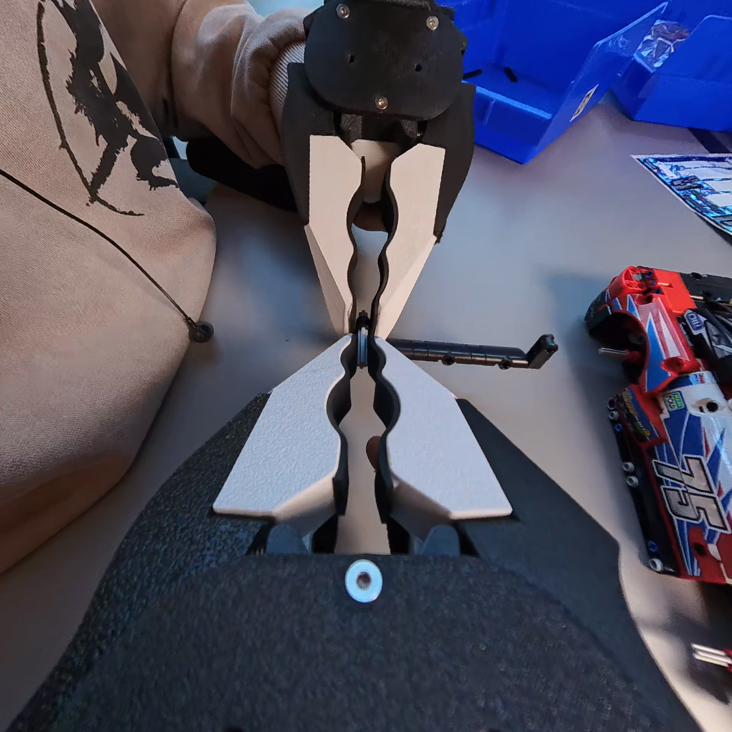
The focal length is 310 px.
Judging by eye, point (x=444, y=93) is 14.1 cm from the camera.
Judging by eye, point (x=476, y=335) is 22.5 cm from the camera.
Judging by eye, point (x=54, y=458) is 12.4 cm from the camera.
Judging by eye, point (x=530, y=297) is 24.8 cm from the camera.
Judging by eye, point (x=355, y=115) is 14.3 cm from the camera.
Judging by eye, point (x=700, y=260) is 28.6 cm from the camera.
From the viewpoint of this photo, point (x=324, y=74) is 13.8 cm away.
Going straight from point (x=444, y=93) to point (x=324, y=74) covers 5.5 cm.
